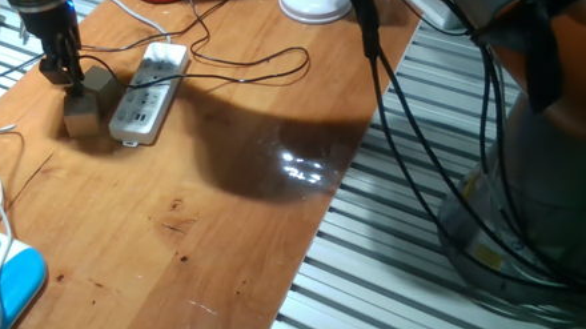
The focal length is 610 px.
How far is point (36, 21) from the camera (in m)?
0.849
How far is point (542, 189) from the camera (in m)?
0.663
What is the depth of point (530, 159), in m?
0.672
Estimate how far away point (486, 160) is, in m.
0.716
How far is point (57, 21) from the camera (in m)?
0.856
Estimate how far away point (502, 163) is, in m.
0.693
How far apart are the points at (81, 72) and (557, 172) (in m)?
0.704
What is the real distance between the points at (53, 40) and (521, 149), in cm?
63.3
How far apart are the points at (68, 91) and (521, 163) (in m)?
0.653
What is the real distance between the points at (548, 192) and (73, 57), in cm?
70.2
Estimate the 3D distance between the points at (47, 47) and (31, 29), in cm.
3.3
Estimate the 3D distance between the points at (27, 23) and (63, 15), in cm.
5.2
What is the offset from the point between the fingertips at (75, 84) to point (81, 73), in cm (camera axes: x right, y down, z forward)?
0.9, -1.8, 0.7
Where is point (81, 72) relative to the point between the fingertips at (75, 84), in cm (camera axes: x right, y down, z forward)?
0.9, -2.0, 0.5
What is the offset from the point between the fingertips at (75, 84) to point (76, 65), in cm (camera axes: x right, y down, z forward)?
0.4, -2.9, -0.5
